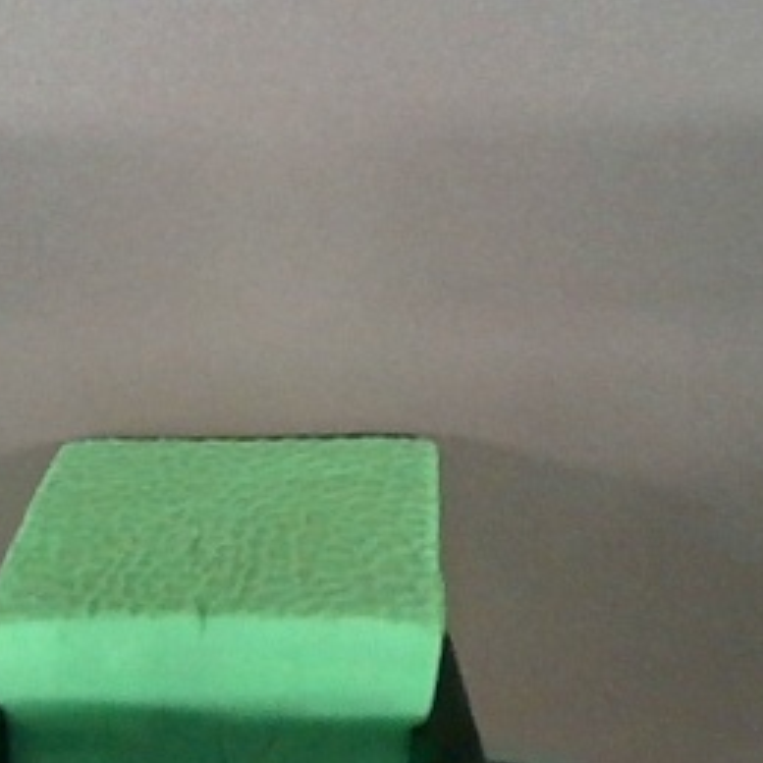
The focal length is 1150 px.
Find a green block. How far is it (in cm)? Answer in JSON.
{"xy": [213, 617], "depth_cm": 12.8}
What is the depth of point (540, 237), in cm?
17.5
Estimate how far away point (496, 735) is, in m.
0.198
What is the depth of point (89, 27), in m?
0.168
